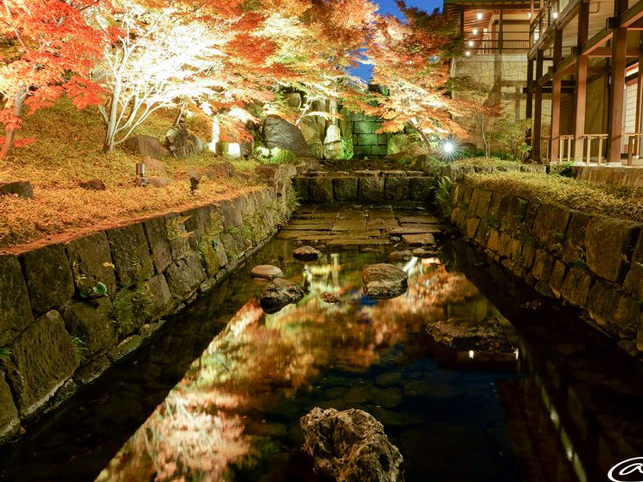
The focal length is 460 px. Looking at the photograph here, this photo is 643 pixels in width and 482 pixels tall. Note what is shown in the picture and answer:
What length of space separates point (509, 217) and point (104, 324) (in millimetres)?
6771

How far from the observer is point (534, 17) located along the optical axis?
58.3 feet

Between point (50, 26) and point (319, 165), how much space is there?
12.3 metres

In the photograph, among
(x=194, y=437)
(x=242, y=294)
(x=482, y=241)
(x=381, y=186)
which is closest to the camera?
(x=194, y=437)

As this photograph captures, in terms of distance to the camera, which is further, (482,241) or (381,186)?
(381,186)

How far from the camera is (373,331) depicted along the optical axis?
5.57m

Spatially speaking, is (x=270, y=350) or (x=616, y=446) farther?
(x=270, y=350)

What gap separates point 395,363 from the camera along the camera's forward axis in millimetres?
4732

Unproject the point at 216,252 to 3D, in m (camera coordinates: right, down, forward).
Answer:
(-1.69, 0.18, 8.09)

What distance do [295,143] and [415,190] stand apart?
243 inches

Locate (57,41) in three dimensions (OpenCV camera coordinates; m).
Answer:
(-4.06, -3.14, 7.91)

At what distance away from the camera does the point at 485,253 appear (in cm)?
938

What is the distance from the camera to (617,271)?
15.3 ft

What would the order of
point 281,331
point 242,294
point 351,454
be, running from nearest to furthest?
point 351,454 → point 281,331 → point 242,294

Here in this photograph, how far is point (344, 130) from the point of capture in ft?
82.7

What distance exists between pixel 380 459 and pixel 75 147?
32.3ft

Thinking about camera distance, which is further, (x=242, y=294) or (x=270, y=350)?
(x=242, y=294)

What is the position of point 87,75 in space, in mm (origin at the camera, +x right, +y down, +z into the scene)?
(-4148, -3011, 9065)

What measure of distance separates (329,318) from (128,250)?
246cm

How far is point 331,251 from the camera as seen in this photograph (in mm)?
9833

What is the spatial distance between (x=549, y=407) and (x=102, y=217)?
17.5 ft

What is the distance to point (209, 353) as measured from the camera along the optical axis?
5.32 metres

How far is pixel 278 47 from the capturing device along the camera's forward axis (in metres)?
17.5
